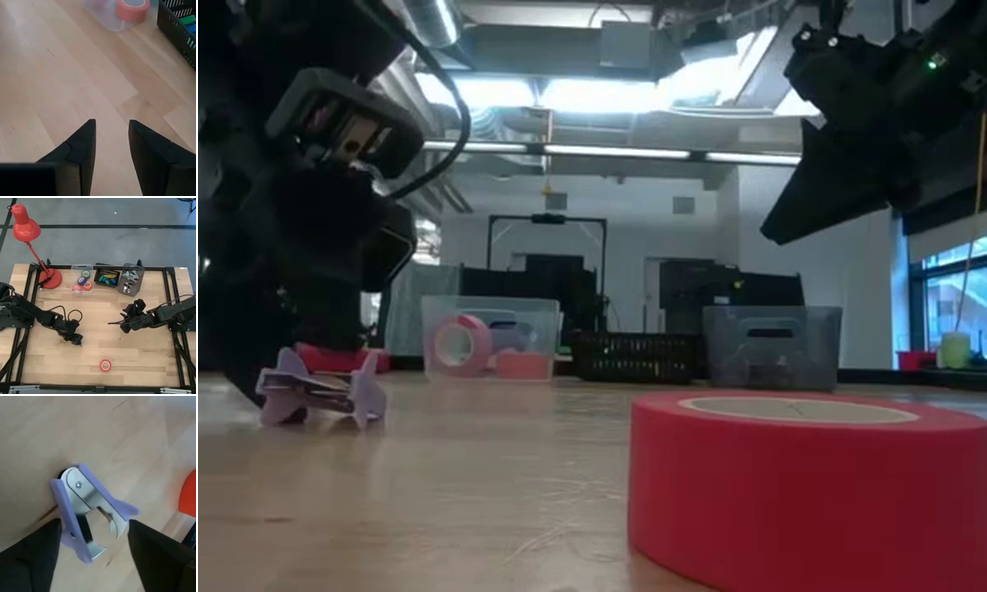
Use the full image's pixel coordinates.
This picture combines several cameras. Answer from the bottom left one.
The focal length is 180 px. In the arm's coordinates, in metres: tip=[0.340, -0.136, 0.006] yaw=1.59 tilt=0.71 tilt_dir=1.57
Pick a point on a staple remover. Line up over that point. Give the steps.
Staple remover: pixel (88, 510)
Spot straight below the gripper: (78, 518)
Error right in the image ~ -0.005 m, after correcting for the viewing angle (in raw pixels, the point is right of the landing spot)
Error up in the image ~ 0.012 m
Image right, in the arm's axes = (cos(yaw), sin(yaw)) = (cos(1.59), sin(1.59)) = (-0.019, 1.000)
Image up, in the arm's axes = (-sin(yaw), cos(yaw)) = (-1.000, -0.019)
Move = error right * image right + error up * image up = -0.005 * (-0.019, 1.000) + 0.012 * (-1.000, -0.019) = (-0.012, -0.005) m
Goal = tip + move = (0.340, -0.136) + (-0.012, -0.005) = (0.328, -0.141) m
Length of the move = sqrt((-0.012)**2 + (-0.005)**2) = 0.013 m
Lined up to begin with (within 0.02 m)? 0.013 < 0.02, so yes
